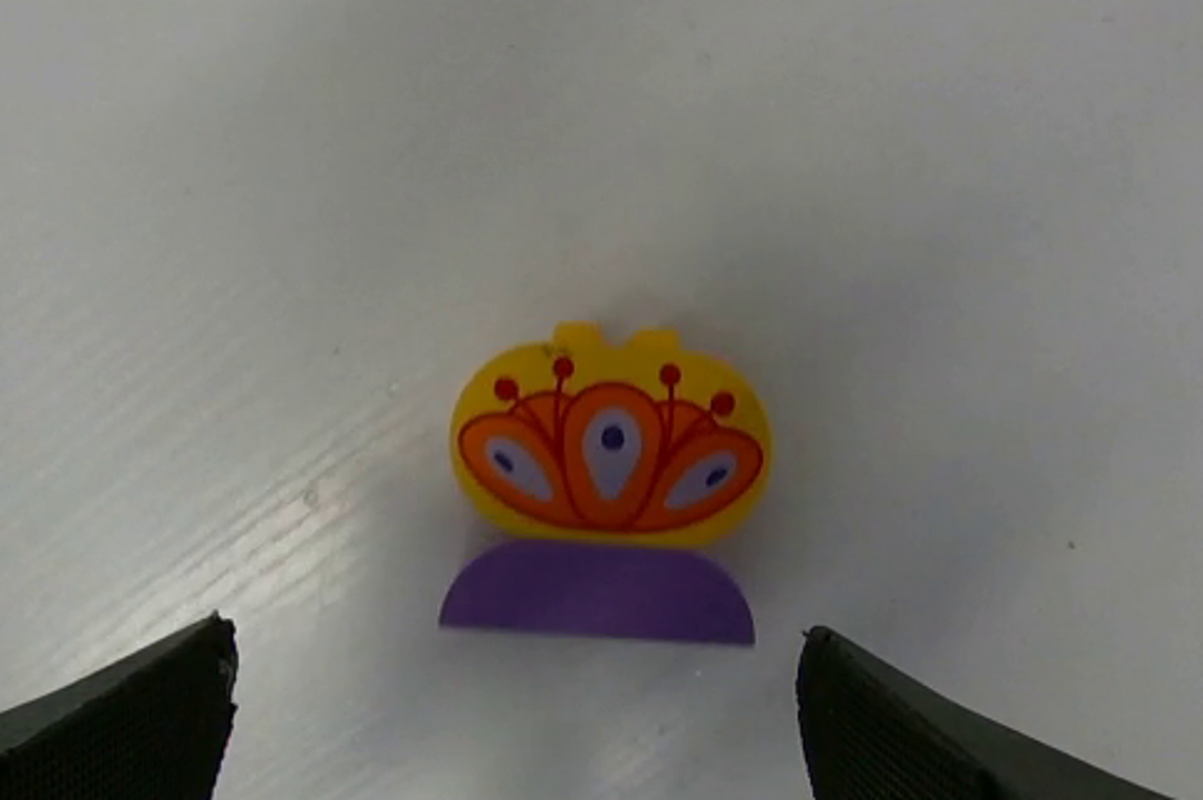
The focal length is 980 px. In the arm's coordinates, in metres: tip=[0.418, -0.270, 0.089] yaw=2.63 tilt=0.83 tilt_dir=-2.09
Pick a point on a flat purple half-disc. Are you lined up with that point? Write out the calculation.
Flat purple half-disc: pixel (597, 595)
Going straight down, the gripper lands at: (519, 604)
Gap right in the picture ≈ 0.015 m
Gap up in the picture ≈ 0.002 m
Picture right, in the arm's axes = (cos(yaw), sin(yaw)) = (cos(2.63), sin(2.63)) = (-0.872, 0.490)
Picture up, in the arm's axes = (-sin(yaw), cos(yaw)) = (-0.490, -0.872)
Move = gap right × picture right + gap up × picture up = 0.015 × (-0.872, 0.490) + 0.002 × (-0.490, -0.872) = (-0.014, 0.006) m
Goal = tip + move = (0.418, -0.270) + (-0.014, 0.006) = (0.404, -0.264) m
Distance to move = √((-0.014)² + 0.006²) = 0.015 m
Lined up (within 0.02 m)? 0.015 < 0.02, so yes
